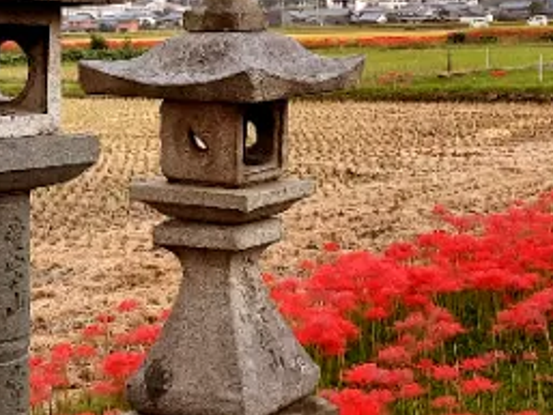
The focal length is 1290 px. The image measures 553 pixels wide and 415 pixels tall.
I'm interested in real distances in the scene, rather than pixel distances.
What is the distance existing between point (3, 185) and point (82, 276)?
8.97 m

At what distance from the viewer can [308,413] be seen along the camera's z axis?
5453mm

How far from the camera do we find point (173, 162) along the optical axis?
5.30 metres

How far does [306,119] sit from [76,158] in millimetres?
26726

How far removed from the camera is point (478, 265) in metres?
9.94

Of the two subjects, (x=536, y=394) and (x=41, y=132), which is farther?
(x=536, y=394)

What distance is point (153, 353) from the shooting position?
5383mm

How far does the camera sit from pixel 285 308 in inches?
355

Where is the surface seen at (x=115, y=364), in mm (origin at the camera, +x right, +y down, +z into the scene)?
(-887, 860, 7127)

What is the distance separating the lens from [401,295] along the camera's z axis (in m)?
9.23

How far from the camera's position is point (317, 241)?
14270mm

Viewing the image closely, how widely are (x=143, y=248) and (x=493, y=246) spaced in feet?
15.6

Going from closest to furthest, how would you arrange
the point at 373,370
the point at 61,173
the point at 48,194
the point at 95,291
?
1. the point at 61,173
2. the point at 373,370
3. the point at 95,291
4. the point at 48,194

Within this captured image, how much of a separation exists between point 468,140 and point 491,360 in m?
17.3

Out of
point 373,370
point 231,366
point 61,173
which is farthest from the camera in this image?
point 373,370

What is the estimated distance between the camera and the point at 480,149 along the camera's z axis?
76.8 feet

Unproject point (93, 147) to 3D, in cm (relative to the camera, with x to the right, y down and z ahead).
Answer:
(-60, -20, 425)

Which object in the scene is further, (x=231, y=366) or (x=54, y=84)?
(x=231, y=366)

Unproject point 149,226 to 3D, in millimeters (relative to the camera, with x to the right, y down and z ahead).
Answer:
(-1542, 232, 15697)

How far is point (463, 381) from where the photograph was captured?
284 inches

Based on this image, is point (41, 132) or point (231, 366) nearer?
point (41, 132)

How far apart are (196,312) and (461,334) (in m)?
4.25

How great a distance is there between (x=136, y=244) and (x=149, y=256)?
89 cm
